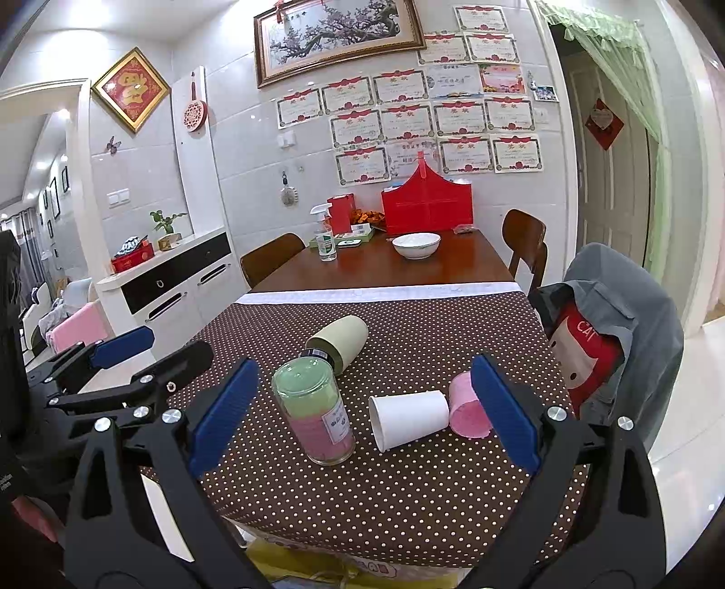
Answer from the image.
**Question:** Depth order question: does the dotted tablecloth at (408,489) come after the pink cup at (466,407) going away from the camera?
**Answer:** no

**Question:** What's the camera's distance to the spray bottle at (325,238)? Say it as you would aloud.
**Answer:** one hundred three centimetres

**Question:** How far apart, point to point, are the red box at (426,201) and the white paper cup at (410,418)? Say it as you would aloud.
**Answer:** one hundred five centimetres

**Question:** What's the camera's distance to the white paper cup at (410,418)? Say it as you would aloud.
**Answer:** twenty-eight centimetres

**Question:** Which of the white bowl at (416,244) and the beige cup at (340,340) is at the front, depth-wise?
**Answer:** the beige cup

